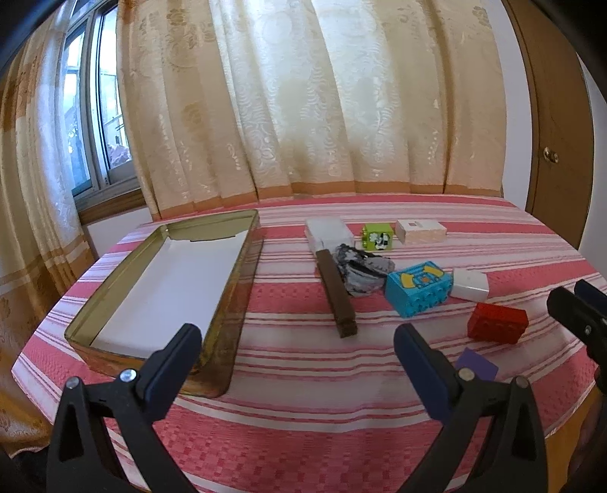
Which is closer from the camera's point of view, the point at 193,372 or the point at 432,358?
the point at 432,358

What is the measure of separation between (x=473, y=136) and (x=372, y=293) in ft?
1.869

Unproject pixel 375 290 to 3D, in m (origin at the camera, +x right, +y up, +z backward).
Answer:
(0.084, -0.033, -0.239)

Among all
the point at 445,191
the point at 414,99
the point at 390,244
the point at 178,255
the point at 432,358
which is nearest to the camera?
the point at 432,358

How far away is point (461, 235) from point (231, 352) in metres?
0.402

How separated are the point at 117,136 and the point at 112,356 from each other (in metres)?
1.783

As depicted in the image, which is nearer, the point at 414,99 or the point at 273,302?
the point at 273,302

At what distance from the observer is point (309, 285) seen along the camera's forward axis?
0.272 m

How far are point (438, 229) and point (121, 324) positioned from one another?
18.43 inches

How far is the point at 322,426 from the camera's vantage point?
131mm

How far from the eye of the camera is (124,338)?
8.07 inches

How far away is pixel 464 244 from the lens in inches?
12.26

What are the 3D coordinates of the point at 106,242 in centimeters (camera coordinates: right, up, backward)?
(-76.1, 6.8, -69.6)

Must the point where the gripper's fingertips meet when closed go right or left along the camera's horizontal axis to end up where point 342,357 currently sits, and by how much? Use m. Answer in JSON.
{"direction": "right", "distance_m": 0.038}

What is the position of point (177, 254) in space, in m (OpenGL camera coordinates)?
(-0.205, 0.009, -0.361)

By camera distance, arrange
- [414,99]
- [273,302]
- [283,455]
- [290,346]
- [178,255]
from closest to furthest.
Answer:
[283,455] → [290,346] → [273,302] → [178,255] → [414,99]

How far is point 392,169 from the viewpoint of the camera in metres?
0.517

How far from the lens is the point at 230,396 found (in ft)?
0.517

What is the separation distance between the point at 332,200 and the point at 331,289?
0.367m

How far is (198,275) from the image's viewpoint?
0.306 m

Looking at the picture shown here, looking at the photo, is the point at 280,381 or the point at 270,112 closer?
the point at 280,381

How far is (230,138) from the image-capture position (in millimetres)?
478

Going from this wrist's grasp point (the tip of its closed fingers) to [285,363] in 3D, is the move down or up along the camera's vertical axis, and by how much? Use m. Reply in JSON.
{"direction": "down", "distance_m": 0.053}

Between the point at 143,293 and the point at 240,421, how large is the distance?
0.777 ft

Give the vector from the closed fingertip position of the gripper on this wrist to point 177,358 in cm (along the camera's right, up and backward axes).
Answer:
(-4.8, -0.5, 5.2)

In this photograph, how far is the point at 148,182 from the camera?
1.757ft

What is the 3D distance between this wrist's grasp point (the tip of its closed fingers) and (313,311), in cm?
10.8
